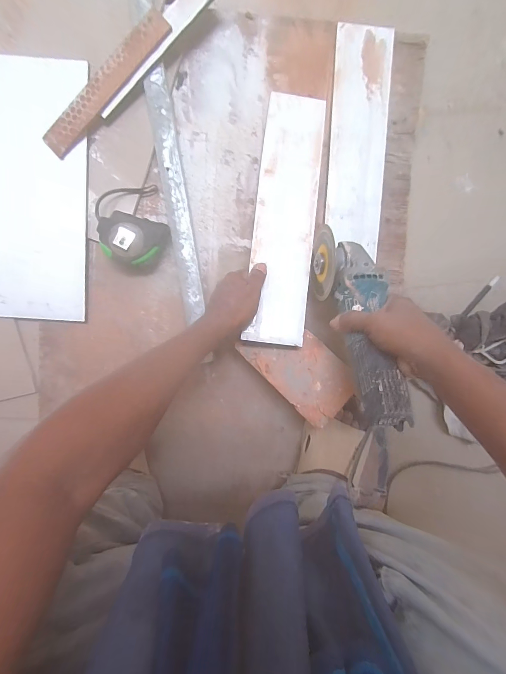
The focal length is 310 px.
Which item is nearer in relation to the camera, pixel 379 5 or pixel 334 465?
pixel 334 465

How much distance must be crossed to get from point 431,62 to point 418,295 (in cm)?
41.3

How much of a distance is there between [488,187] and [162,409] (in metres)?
0.638

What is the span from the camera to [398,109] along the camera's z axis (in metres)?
0.503

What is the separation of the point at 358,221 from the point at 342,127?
0.491 ft

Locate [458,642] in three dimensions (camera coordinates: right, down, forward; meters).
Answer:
(0.116, 0.173, 0.175)

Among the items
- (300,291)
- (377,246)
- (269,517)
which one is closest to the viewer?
(269,517)

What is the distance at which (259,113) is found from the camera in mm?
497

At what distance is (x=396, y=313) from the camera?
33.7cm

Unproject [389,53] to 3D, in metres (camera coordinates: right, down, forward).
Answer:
(0.215, -0.446, 0.487)

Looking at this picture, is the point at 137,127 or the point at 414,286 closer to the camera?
the point at 137,127

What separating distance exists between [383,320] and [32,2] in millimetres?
730

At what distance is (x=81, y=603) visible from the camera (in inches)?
9.94

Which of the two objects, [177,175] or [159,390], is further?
[177,175]

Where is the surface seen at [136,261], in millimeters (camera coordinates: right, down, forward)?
(-181, -117, 478)

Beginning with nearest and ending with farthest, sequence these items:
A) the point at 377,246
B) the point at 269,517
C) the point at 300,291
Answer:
the point at 269,517
the point at 300,291
the point at 377,246

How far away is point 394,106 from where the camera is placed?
50.2cm

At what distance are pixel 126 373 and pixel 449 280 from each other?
1.827 ft

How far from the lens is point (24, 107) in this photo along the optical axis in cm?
45.3

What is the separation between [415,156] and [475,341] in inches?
12.76

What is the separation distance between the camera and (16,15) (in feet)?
1.627

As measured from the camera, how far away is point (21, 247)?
1.606 feet

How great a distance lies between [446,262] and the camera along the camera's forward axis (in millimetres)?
551
